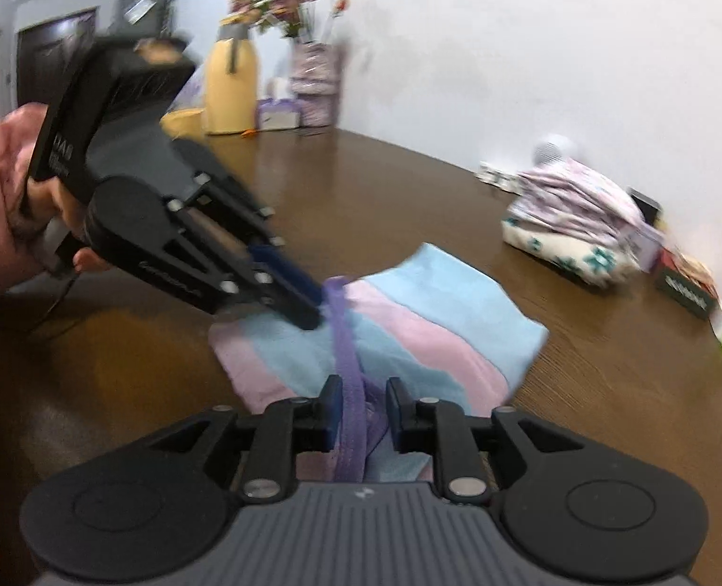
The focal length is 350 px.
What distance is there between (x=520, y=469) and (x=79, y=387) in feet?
0.796

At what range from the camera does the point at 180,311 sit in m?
0.239

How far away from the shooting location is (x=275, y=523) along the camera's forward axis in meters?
0.045

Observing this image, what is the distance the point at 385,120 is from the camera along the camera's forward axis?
2.597ft

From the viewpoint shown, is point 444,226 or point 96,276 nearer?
point 96,276

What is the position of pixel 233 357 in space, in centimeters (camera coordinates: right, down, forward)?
(-7.7, 3.8, 20.0)

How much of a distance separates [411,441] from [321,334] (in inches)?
4.80

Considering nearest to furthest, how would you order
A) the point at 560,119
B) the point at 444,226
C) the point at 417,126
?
the point at 444,226, the point at 560,119, the point at 417,126

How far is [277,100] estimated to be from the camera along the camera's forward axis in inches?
31.28

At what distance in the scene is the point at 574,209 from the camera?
12.05 inches

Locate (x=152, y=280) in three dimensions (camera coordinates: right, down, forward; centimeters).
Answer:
(-9.8, -0.6, 14.5)

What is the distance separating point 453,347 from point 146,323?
21.4 cm

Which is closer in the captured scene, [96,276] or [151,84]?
[151,84]

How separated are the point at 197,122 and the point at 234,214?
614 millimetres

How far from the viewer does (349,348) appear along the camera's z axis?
19.3 cm

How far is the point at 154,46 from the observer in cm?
12.7

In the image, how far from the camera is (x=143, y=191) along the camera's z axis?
147 millimetres

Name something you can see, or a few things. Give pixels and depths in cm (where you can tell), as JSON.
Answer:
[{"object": "yellow jug", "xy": [230, 85], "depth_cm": 69.7}, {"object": "band", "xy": [352, 406]}]
